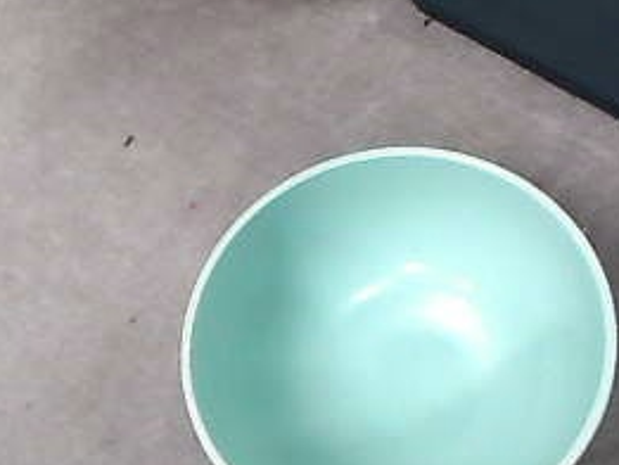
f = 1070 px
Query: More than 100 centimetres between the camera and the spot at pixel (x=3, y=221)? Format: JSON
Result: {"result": false}
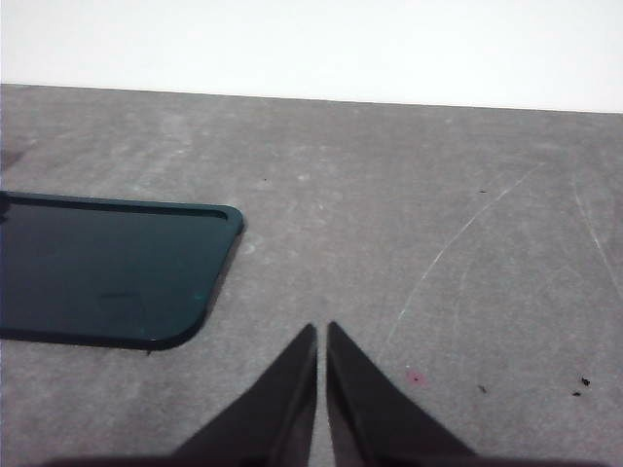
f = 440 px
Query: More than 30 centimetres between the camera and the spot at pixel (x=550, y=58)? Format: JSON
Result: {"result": true}
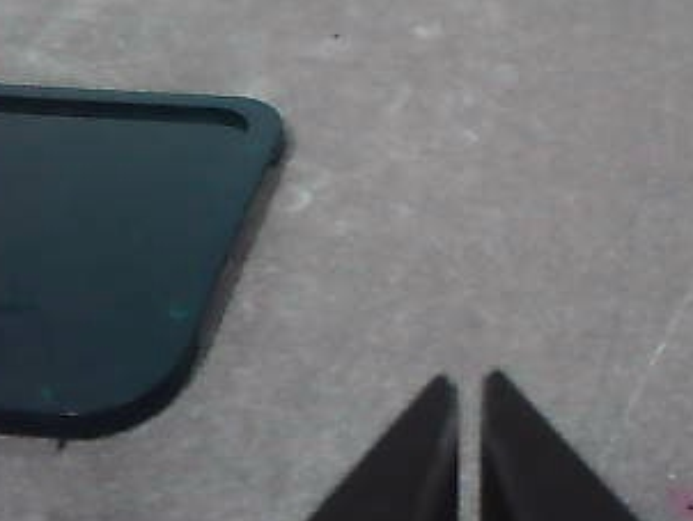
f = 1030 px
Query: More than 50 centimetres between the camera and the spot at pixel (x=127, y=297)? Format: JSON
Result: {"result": false}
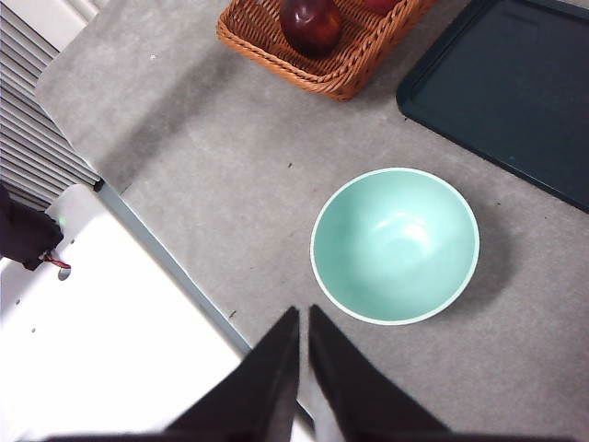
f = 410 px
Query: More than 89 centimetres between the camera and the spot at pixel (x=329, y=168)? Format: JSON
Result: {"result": false}
